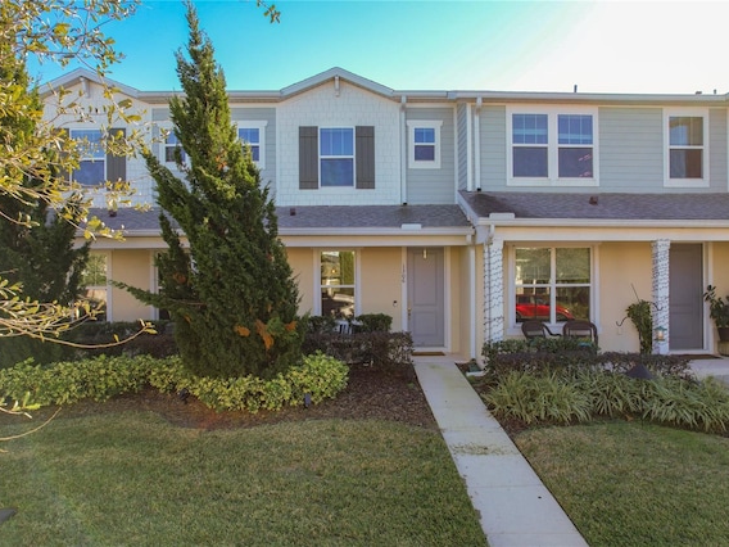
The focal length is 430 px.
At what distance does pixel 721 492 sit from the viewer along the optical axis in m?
3.70

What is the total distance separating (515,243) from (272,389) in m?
6.16

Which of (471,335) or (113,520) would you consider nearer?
(113,520)

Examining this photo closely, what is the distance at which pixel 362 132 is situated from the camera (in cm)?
987

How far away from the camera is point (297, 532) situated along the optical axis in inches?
125

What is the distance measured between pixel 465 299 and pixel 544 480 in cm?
513

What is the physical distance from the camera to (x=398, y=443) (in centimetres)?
474

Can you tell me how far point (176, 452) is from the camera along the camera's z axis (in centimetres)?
456

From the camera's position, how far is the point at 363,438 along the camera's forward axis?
16.0ft

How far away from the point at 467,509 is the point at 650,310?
24.6ft

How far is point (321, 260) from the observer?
9.71m

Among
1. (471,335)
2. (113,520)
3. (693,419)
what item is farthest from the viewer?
(471,335)

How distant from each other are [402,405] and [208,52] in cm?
555

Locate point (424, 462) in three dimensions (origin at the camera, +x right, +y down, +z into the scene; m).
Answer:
(0.60, 1.89, 4.28)

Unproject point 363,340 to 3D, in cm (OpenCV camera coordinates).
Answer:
(-1, 115, 732)

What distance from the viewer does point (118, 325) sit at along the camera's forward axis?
916 centimetres

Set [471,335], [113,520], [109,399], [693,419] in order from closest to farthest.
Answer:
[113,520]
[693,419]
[109,399]
[471,335]

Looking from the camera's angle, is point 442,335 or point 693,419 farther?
point 442,335

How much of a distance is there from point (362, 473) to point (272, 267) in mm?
2950

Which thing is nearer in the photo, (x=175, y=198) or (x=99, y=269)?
(x=175, y=198)

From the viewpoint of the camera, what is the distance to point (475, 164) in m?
9.41

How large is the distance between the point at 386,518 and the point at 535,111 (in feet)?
29.6

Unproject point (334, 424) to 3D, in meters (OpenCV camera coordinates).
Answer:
(-0.37, 1.85, 5.28)
